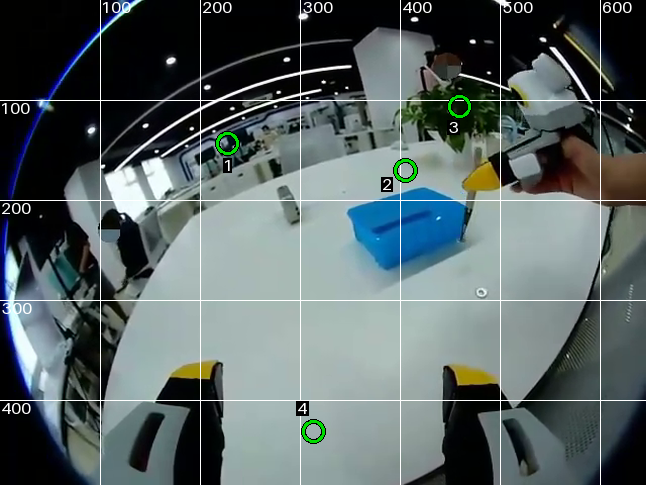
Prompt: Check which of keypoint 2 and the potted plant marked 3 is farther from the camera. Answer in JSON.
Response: {"estimate": "keypoint 2"}

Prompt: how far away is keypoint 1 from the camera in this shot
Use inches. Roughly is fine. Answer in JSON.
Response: {"estimate_in": 160}

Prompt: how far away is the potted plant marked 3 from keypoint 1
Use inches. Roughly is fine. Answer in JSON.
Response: {"estimate_in": 205}

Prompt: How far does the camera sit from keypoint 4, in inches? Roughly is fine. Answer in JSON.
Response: {"estimate_in": 6}

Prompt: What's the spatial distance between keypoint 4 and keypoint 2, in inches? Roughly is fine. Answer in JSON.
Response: {"estimate_in": 28}

